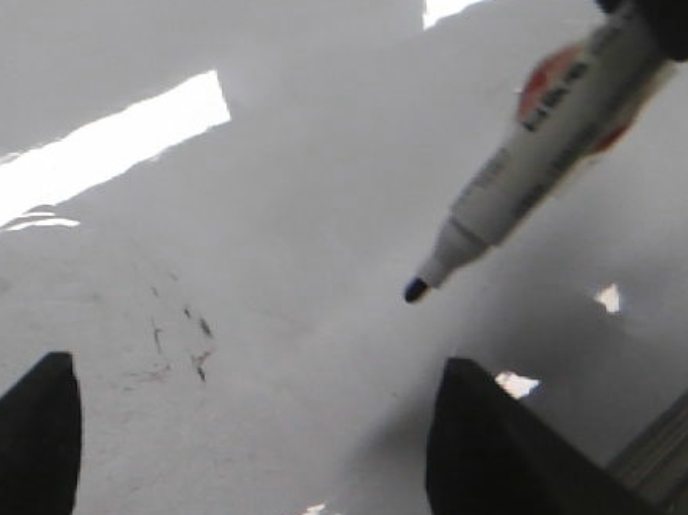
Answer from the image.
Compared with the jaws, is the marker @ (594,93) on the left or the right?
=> right
